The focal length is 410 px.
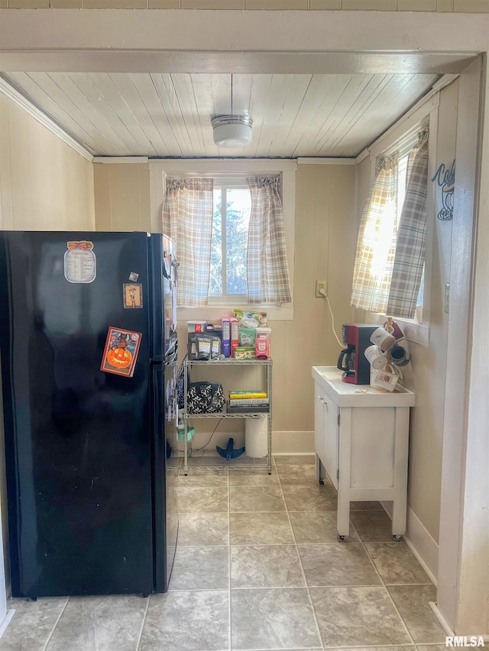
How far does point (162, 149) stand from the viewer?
289 centimetres

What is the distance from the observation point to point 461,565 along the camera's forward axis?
153cm

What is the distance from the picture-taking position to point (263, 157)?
3.08m

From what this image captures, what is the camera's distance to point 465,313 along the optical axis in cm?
149

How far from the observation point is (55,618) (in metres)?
1.69

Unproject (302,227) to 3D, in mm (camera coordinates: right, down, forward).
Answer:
(448, -759, 3160)

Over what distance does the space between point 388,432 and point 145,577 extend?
54.0 inches

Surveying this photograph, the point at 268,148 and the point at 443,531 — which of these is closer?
the point at 443,531

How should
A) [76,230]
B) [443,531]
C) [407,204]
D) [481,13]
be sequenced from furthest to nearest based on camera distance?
[76,230]
[407,204]
[443,531]
[481,13]

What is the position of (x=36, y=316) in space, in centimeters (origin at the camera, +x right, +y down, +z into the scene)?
(-86, -4, 168)

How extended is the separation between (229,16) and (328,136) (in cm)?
150

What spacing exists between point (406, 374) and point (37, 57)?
2.18m

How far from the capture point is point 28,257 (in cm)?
166

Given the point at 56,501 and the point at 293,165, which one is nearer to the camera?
the point at 56,501

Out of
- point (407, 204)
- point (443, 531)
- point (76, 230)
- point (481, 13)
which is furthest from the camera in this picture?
point (76, 230)

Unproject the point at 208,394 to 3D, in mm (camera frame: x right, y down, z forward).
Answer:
(-263, 504, 2951)

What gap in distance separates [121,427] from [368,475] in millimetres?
1324

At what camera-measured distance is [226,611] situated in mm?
1718

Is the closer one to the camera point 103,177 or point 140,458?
point 140,458

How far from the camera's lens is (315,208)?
3.15 metres

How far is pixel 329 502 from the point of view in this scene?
2.59 m

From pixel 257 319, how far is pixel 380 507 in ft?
4.97

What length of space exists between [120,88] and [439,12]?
4.53ft
